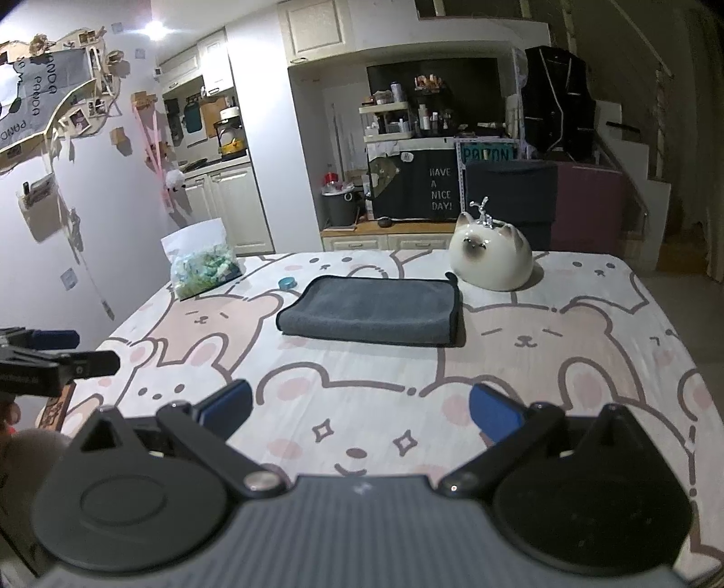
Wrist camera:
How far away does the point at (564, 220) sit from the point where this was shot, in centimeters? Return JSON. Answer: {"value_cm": 167.9}
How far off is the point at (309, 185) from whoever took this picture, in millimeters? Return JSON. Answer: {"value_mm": 2270}
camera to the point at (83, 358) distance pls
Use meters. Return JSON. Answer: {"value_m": 0.173}
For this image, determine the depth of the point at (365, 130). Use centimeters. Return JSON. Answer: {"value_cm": 206.3}
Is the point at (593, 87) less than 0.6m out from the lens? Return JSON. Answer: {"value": false}
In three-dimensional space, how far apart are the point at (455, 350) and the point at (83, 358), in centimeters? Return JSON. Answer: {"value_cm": 45.4}
